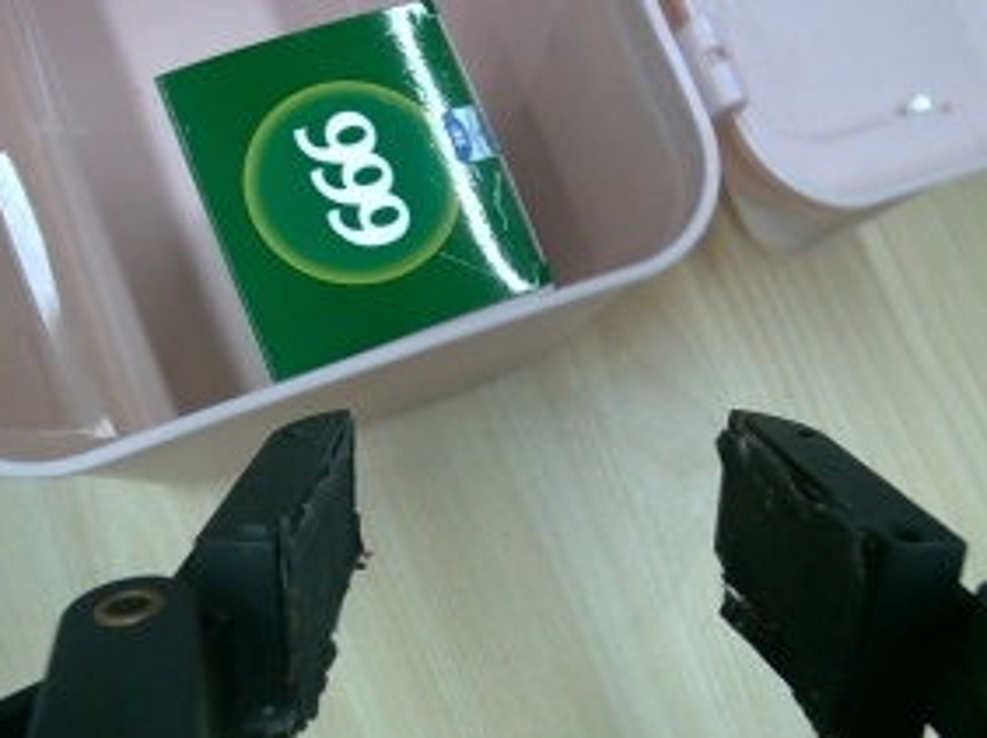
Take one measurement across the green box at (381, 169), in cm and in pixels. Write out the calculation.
Real span ≈ 7.4 cm
Edge pixels: (218, 232), (487, 130)
Span in the image = √((487 - 218)² + (232 - 130)²) = 288 px
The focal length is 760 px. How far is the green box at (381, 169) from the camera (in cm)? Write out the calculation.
Distance = focal length · real span / span in the image = 760 · 7.4 / 288 = 19.5 cm
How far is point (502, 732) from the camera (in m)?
0.256
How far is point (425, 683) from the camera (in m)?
0.254
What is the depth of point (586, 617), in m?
0.265
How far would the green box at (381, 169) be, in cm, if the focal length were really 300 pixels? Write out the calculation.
Distance = focal length · real span / span in the image = 300 · 7.4 / 288 = 7.7 cm
